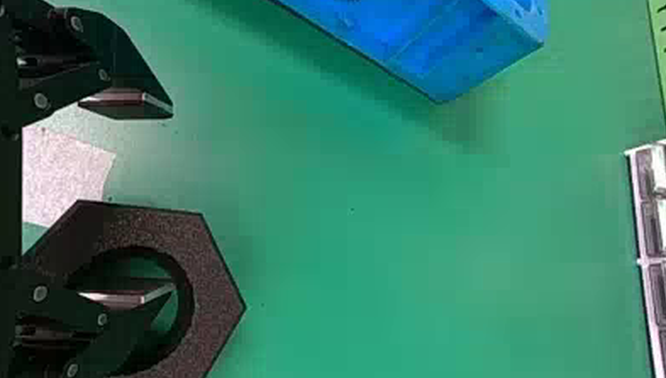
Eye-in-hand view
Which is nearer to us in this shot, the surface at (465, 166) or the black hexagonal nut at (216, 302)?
the black hexagonal nut at (216, 302)
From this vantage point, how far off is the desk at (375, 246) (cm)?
roughly 27.2 centimetres
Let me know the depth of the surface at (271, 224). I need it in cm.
roughly 23.7 centimetres
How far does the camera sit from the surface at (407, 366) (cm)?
roughly 26.0 centimetres
